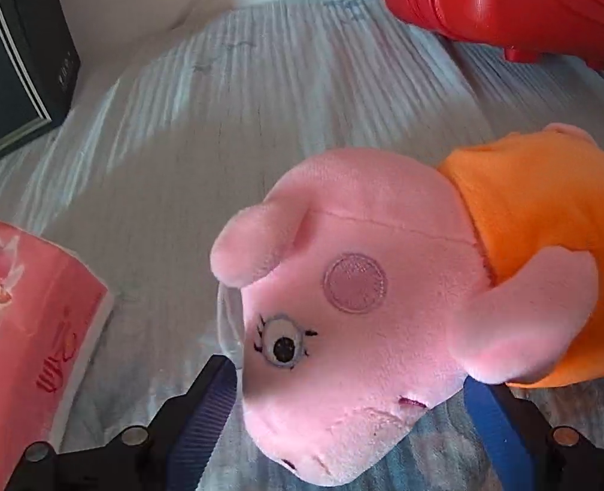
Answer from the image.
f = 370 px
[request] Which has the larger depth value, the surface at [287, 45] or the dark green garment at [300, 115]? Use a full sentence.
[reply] I don't see the dark green garment anywhere in the frame.
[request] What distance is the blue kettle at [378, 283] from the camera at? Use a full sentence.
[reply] The camera can't see the blue kettle from here.
[request] Estimate depth: the pale striped cloth at [205, 147]. Use a full sentence.
[reply] The pale striped cloth at [205, 147] has a depth from the camera of 21.4 cm.
